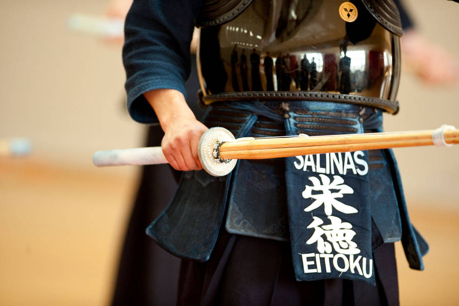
Tell me the distance from the viewpoint to point (236,102). [cm] Use a full sentence. -> The camera is separated from point (236,102) by 154cm.
Give the 3D distance separating the white tsuba at pixel (209,150) and point (254,122). [cm] Use a full sentence. -> Going straight from the white tsuba at pixel (209,150) to point (254,122) covers 17cm.
need distance point (388,189) to point (236,102)
[cm] Use a full sentence. -> Point (388,189) and point (236,102) sit about 35cm from each other.
Depth reading at the white tsuba in cm? Use a full sentence. -> The camera's distance to the white tsuba comes out to 137cm.
Estimate the camera's range to point (254,122). [cm] Use a full sentence. -> From the viewpoint of this photo, point (254,122) is 151cm away.
please estimate depth for point (388,189)
[cm] Use a full sentence. -> The distance between the lens and point (388,189) is 154cm.
From this vantage point, how far off is point (387,187) in cm? Use a full sentence. -> The scene depth at point (387,187) is 154cm.
